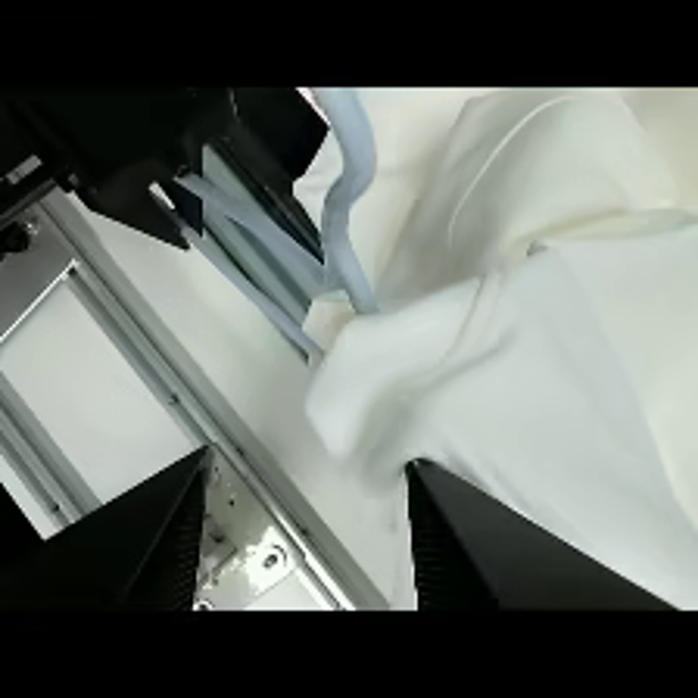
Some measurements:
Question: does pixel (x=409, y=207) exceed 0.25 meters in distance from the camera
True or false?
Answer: True

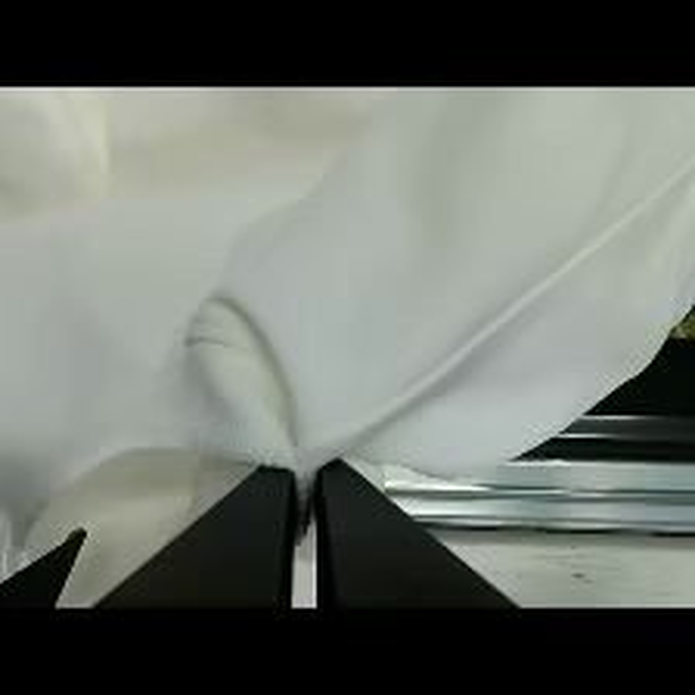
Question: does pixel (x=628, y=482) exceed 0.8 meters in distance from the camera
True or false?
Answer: False

